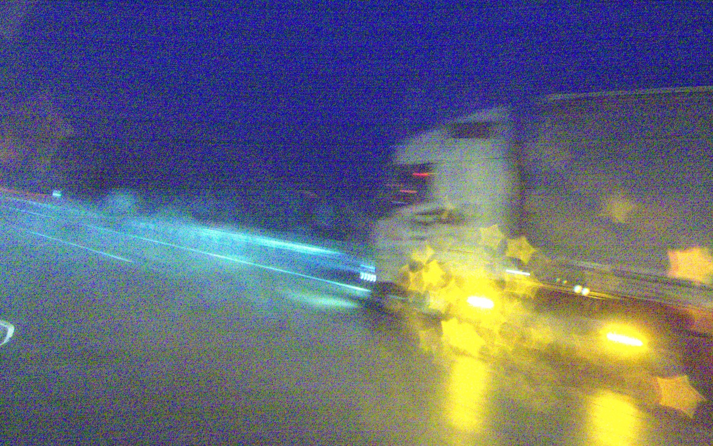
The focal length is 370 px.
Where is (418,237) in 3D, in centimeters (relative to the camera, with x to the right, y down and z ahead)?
(111, 7, 676)

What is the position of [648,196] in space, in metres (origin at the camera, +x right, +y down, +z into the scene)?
(4.00, -0.49, 5.05)

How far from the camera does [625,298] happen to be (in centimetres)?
508

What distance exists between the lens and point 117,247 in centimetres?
1228

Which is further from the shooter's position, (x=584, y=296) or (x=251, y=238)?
(x=251, y=238)

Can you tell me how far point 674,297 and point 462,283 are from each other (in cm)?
279

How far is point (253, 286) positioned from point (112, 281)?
2.75 meters

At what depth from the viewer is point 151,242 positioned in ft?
51.7

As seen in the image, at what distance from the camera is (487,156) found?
6.24 meters

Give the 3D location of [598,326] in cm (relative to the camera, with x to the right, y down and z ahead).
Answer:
(347, 130, 528)

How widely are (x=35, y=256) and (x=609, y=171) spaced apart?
37.3 feet

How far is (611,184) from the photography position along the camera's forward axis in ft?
17.3

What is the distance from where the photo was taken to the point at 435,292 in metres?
6.60

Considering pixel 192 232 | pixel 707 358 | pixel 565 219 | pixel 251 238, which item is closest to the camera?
pixel 707 358

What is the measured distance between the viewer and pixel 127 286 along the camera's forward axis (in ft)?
22.6

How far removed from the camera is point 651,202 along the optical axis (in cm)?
501

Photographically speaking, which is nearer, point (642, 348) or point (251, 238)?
point (642, 348)

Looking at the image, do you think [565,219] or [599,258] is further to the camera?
[565,219]

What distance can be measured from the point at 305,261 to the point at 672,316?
1288 cm

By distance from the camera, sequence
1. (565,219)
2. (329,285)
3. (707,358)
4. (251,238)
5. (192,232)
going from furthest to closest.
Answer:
(192,232)
(251,238)
(329,285)
(565,219)
(707,358)

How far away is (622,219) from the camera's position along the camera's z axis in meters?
5.17

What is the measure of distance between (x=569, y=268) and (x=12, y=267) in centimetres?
979

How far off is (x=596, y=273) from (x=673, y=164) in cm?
170
